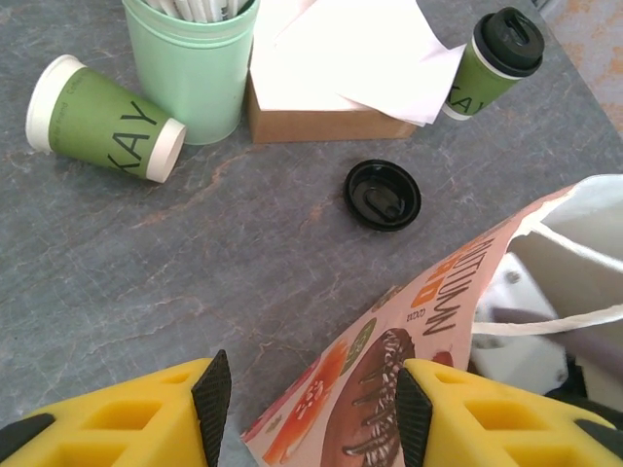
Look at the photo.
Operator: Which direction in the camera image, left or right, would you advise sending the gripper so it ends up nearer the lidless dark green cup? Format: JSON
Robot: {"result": "left"}
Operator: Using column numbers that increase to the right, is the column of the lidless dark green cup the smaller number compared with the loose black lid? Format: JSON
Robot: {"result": "yes"}
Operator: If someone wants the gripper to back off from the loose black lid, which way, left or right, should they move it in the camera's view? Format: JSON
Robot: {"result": "left"}
